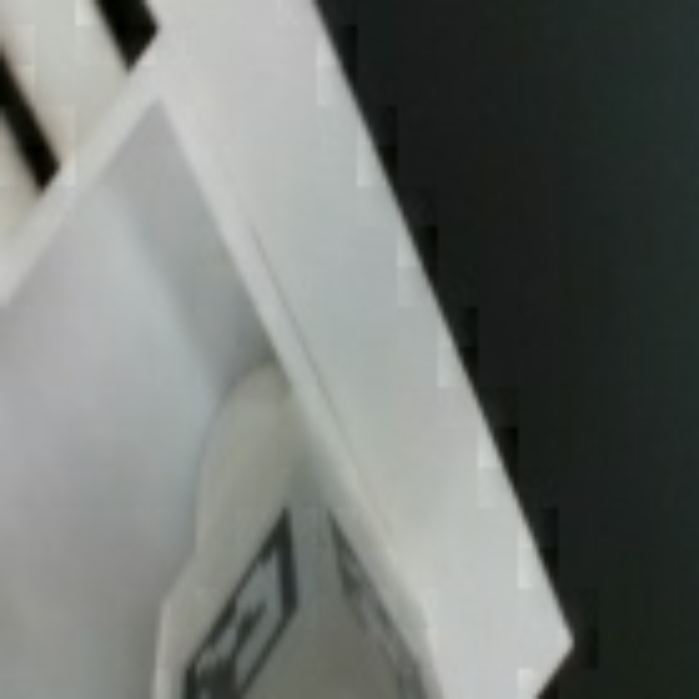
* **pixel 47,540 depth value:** 16 cm.
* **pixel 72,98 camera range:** 13 cm.
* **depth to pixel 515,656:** 15 cm.
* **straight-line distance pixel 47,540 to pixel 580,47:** 12 cm.
